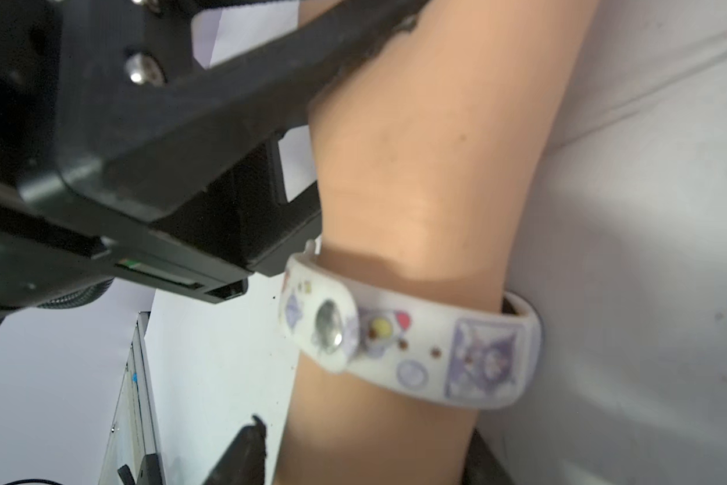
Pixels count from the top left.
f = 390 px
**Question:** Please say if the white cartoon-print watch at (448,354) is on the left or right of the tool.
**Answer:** For the white cartoon-print watch at (448,354), it's right.

